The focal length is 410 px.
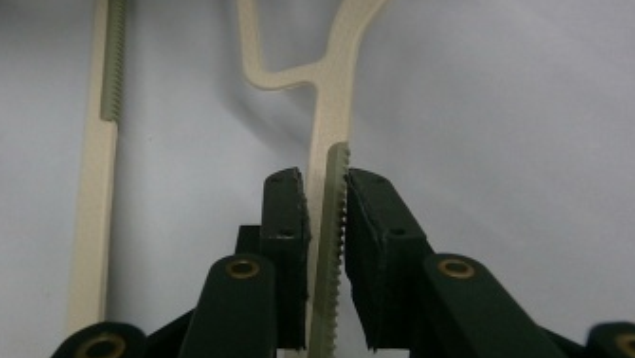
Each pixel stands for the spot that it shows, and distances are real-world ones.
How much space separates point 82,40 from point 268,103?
0.077 meters

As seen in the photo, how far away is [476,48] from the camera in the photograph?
0.560 feet

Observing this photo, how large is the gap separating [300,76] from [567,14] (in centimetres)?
12.8

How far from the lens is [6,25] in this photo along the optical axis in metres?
0.150

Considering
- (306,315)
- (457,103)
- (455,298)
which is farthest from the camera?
(457,103)

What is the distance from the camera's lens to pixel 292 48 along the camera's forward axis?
0.159 metres

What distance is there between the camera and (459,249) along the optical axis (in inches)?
5.56

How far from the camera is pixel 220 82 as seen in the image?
152mm

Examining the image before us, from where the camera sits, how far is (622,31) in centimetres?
18.1

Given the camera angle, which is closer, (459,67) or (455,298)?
(455,298)

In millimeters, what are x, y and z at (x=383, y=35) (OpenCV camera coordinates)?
(26, -58, 168)

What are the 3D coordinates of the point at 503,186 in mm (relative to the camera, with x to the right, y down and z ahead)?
(66, 3, 151)

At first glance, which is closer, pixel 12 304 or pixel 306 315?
pixel 306 315

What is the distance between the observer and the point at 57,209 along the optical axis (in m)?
0.126

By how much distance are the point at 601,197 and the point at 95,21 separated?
19.9 cm

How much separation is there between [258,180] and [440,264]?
82 mm

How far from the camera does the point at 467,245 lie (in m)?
0.142

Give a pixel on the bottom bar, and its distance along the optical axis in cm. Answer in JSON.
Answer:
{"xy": [99, 141], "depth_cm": 13.4}
